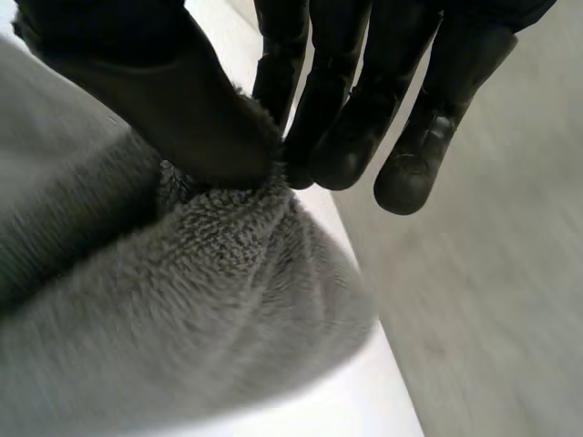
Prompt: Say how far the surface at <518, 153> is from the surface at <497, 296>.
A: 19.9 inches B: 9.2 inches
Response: B

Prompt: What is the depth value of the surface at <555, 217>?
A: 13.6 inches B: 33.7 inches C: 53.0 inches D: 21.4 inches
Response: D

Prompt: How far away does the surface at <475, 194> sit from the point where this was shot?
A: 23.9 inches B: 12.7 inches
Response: A

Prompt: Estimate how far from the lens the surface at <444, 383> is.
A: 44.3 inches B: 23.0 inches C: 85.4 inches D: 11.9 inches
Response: B

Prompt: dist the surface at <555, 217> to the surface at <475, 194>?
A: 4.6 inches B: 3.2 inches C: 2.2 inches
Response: A

